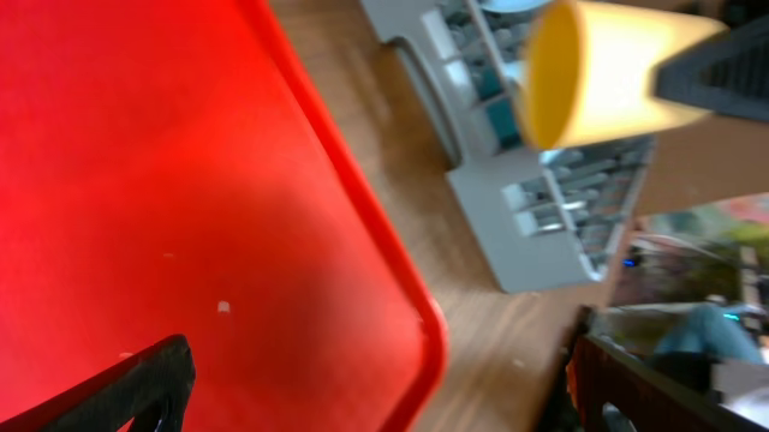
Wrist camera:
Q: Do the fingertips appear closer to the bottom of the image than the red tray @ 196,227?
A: Yes.
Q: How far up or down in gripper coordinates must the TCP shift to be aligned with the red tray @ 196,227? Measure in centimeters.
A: Down 4.2 centimeters.
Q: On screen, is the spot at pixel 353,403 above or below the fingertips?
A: Below.
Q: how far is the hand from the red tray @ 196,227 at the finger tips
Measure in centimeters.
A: 19.3 centimeters.
